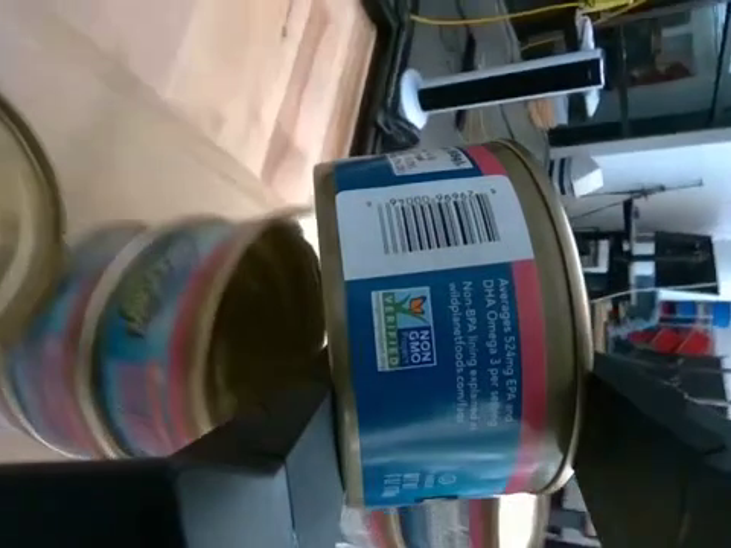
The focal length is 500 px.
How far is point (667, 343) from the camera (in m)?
3.919
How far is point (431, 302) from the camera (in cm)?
8.2
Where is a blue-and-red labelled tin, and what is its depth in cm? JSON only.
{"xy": [40, 363], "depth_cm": 13.6}
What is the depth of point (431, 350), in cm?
8.1
